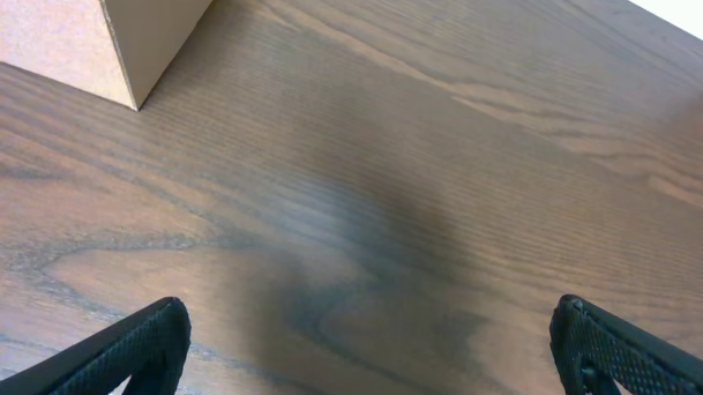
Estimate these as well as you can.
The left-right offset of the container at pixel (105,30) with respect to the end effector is 0.128 metres to the left.
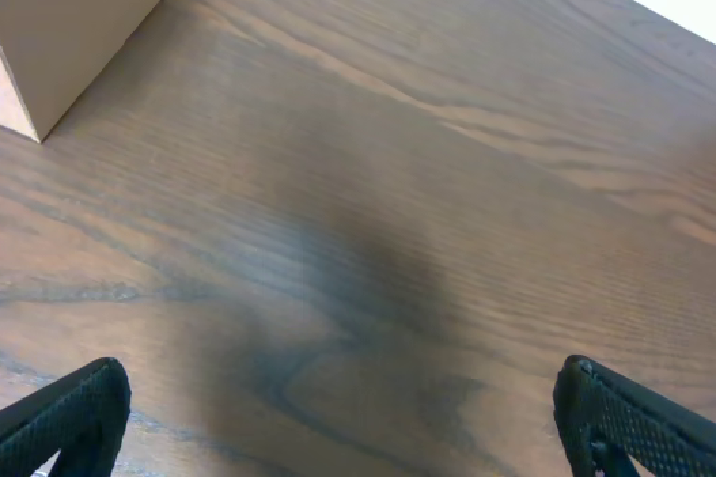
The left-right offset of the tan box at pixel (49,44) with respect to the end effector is 0.133 metres to the left.
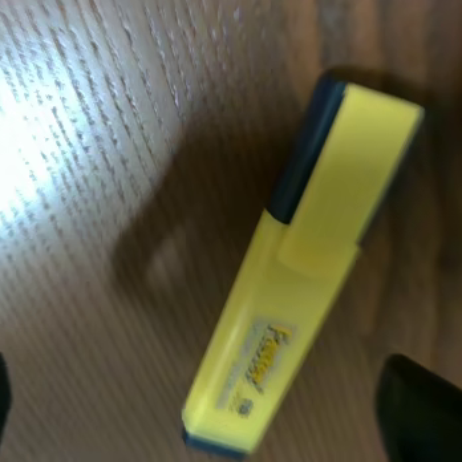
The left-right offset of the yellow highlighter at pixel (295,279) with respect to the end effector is 0.027 metres to the right.
